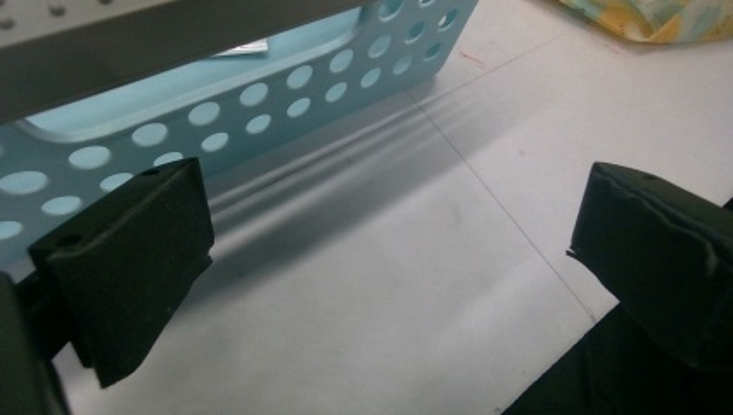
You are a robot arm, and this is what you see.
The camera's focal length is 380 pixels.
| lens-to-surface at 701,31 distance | 8.1 inches |
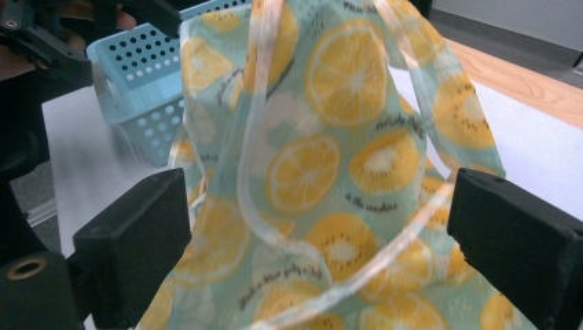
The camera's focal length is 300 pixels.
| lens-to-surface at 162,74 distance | 18.5 inches |
